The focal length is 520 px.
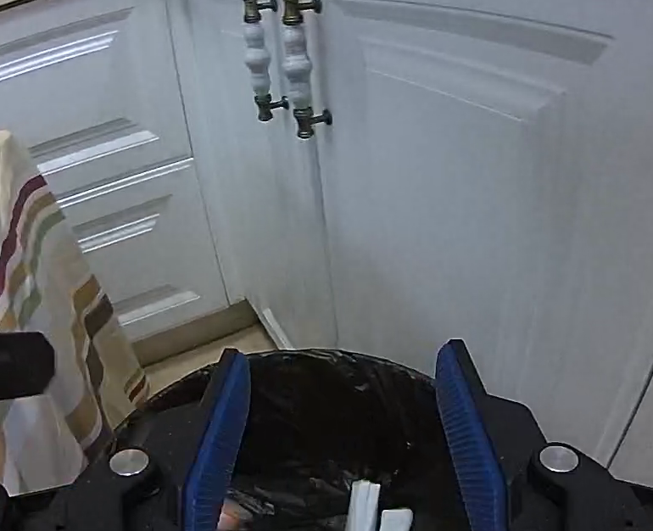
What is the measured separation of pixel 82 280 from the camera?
0.51 meters

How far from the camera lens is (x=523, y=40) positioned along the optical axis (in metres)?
0.20

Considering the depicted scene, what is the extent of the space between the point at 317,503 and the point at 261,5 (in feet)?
1.35

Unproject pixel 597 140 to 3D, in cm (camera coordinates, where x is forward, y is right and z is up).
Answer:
(19.1, 11.2, 5.1)

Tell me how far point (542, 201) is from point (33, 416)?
0.29m

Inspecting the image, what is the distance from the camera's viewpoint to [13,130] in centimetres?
64.1

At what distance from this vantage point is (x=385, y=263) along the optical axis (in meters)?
0.40

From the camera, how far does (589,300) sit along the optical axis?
225 millimetres

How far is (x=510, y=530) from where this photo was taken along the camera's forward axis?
68mm

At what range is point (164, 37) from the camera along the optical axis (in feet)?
2.26

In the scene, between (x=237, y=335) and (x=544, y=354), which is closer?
(x=544, y=354)

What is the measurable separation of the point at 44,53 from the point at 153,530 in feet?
2.44

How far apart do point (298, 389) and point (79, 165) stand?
21.70 inches

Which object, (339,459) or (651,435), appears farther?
(339,459)

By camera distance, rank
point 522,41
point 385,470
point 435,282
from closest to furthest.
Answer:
1. point 522,41
2. point 435,282
3. point 385,470

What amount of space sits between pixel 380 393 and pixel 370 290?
0.11 m

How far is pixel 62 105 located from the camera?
0.66m

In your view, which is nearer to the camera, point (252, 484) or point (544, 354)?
point (544, 354)

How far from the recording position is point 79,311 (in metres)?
0.47

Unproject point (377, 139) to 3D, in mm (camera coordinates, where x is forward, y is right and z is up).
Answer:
(352, 35, 87)

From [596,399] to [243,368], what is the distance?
20.6 centimetres

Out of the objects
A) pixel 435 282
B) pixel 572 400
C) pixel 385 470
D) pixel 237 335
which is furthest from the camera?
pixel 237 335

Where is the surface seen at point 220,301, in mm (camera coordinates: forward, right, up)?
(974, -201, -69)
